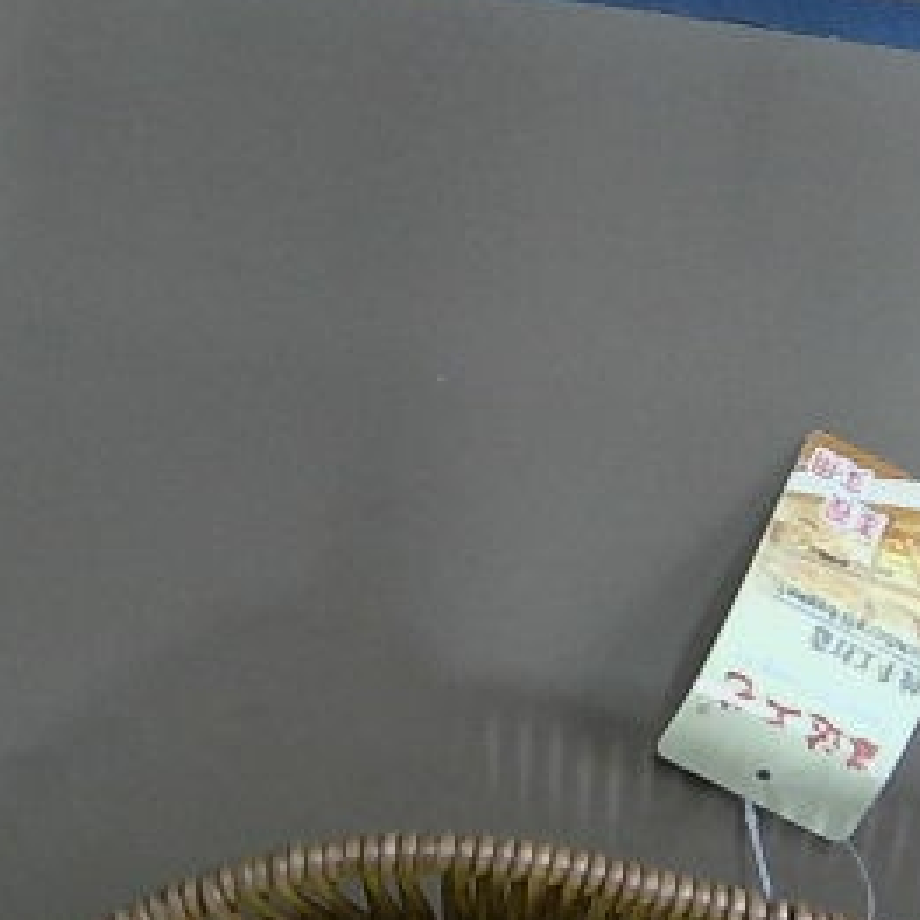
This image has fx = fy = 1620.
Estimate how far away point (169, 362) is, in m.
0.324
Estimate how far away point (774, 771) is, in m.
0.319
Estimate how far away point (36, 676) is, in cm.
32.7
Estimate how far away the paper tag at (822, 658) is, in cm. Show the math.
Real span ≈ 7.2 cm
Endpoints: (754, 799), (912, 475)
Apparent span = √((912 - 754)² + (799 - 475)²) = 360 px
Depth = focal length · real span / apparent span = 1620 · 7.2 / 360 = 32.4 cm
